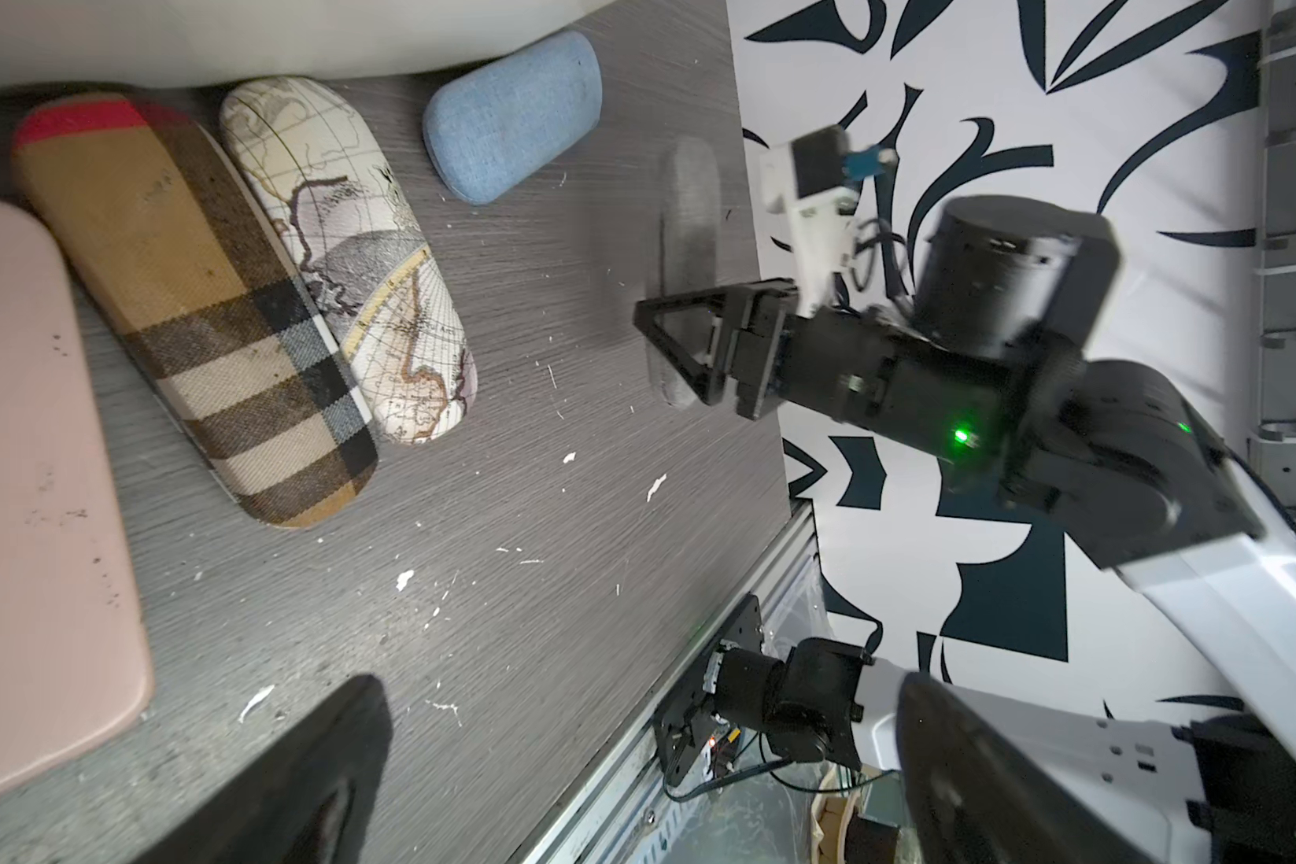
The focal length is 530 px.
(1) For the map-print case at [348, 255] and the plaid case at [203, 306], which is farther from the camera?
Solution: map-print case
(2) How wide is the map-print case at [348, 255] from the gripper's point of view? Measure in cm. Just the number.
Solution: 5.7
